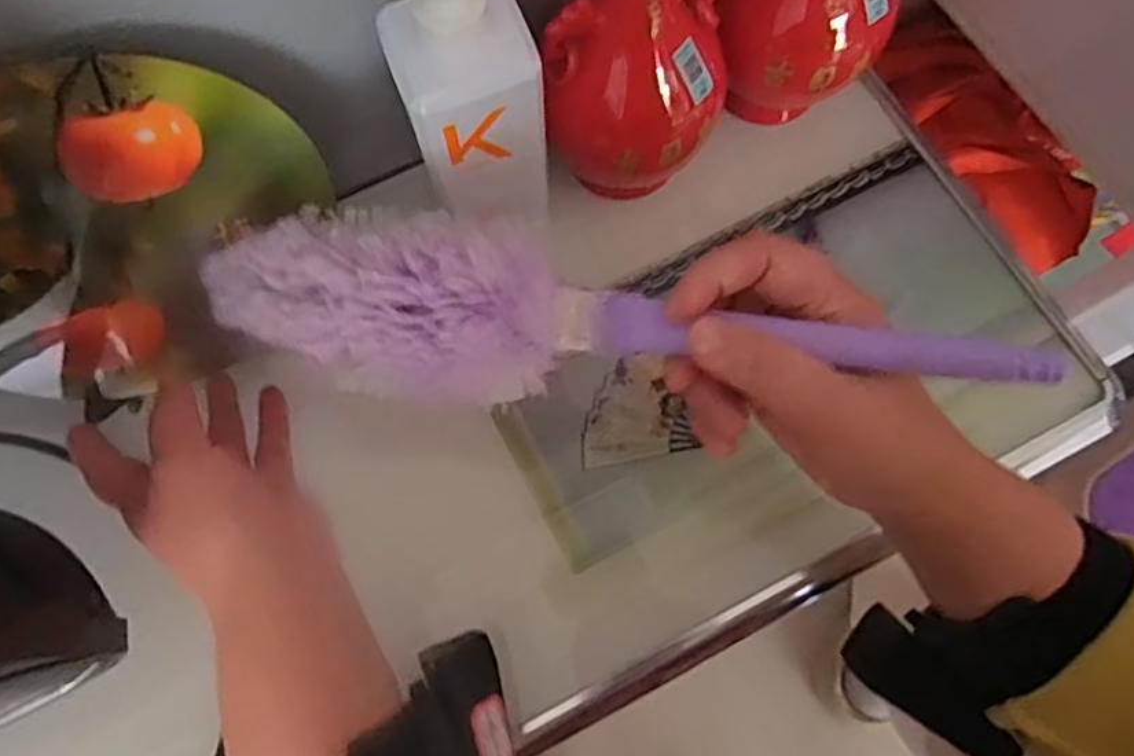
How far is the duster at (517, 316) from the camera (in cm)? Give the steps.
Edge pixels: (197, 277), (1053, 383)
Real size ≈ 35.0 cm
Size in pixels = √((1053 − 197)² + (383 − 277)²) = 863 px
Focal length ≈ 810 px
Depth = focal length × real size ÷ size in pixels = 810 × 35.0 ÷ 863 = 32.9 cm
